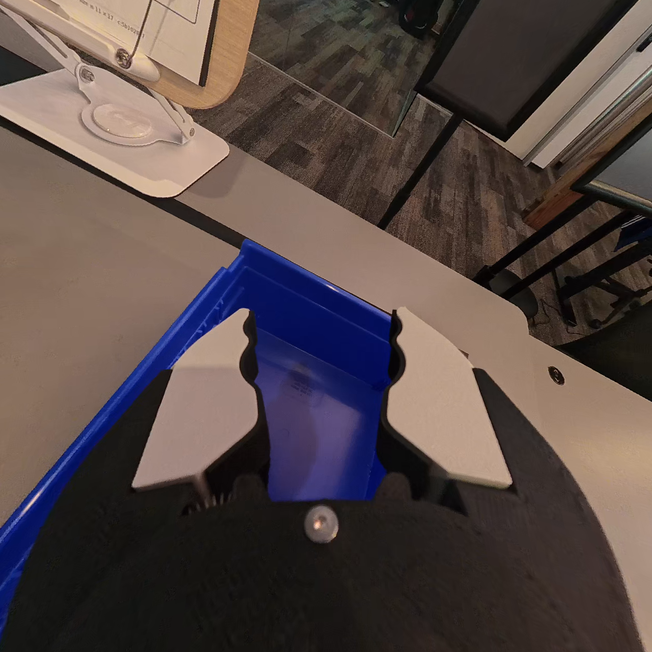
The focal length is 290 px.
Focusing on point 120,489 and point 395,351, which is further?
point 395,351

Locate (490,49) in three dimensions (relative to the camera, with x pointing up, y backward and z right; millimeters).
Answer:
(500, -515, 299)

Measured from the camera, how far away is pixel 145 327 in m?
0.268

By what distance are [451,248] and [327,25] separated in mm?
3217

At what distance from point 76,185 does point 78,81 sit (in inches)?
6.67

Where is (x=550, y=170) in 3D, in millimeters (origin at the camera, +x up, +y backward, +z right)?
(1849, -3395, 2673)

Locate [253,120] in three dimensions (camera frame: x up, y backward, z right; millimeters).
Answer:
(1265, -1759, -444)

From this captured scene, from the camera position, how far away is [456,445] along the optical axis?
0.222 ft

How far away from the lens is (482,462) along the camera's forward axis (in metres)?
0.064

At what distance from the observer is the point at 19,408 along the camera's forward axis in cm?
21.1

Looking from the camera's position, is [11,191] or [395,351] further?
[11,191]

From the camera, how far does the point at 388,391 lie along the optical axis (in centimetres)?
8.3

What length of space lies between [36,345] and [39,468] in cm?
9.6

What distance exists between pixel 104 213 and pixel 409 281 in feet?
1.276

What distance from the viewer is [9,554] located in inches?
4.66

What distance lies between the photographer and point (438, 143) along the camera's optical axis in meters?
0.673

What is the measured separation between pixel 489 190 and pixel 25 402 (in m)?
3.110

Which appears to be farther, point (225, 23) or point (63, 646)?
point (225, 23)

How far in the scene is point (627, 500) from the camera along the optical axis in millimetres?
424

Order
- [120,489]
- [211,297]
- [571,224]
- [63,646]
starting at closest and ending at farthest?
[63,646] → [120,489] → [211,297] → [571,224]

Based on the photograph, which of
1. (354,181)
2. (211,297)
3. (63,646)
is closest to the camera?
(63,646)

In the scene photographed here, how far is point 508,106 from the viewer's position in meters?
0.586

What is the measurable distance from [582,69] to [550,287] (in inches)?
87.44
